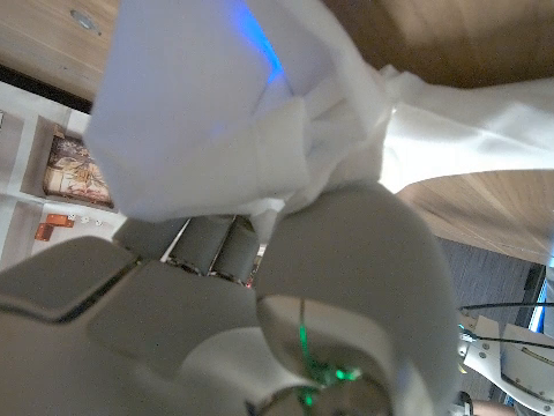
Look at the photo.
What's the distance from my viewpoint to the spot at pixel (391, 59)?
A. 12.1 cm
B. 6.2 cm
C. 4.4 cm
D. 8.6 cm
A

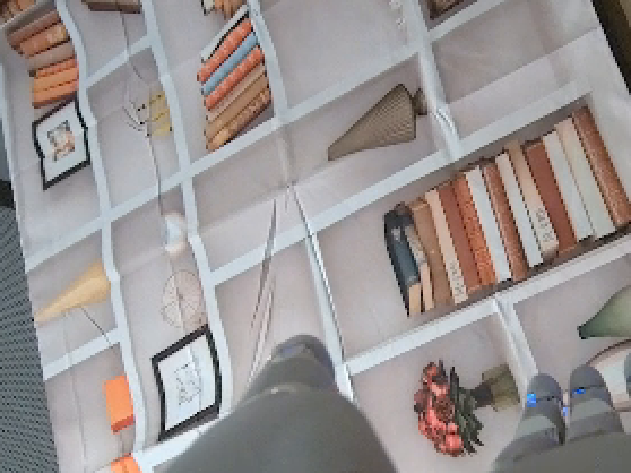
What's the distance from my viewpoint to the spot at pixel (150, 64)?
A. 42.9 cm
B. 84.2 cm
B

